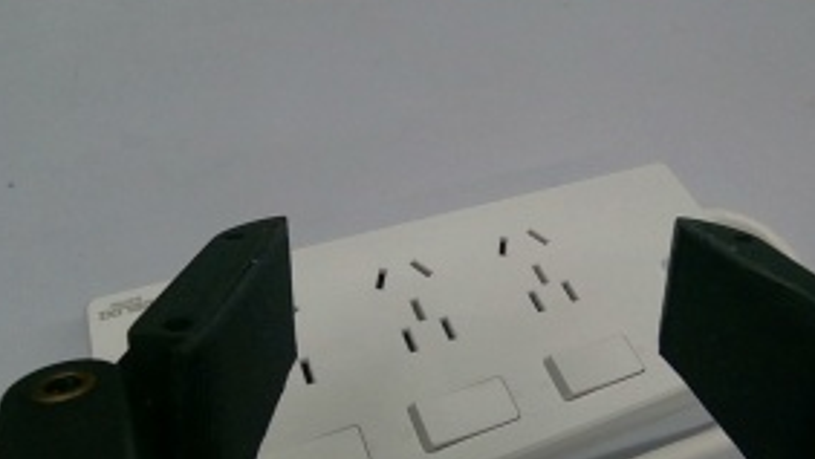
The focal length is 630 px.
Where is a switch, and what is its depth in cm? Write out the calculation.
Pixel: (452, 417)
Edge pixels: (416, 430), (510, 394)
Span in the image = √((510 − 416)² + (430 − 394)²) = 101 px
True span ≈ 2.9 cm
Distance from the camera = focal length × true span / span in the image = 630 × 2.9 / 101 = 18.1 cm
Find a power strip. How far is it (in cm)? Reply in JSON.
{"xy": [481, 376], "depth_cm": 18.4}
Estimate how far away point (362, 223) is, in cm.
24.5
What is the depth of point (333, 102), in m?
0.283
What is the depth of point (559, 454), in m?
0.187
